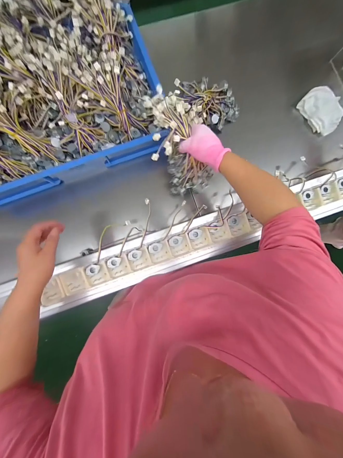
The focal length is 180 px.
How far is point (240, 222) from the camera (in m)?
0.44
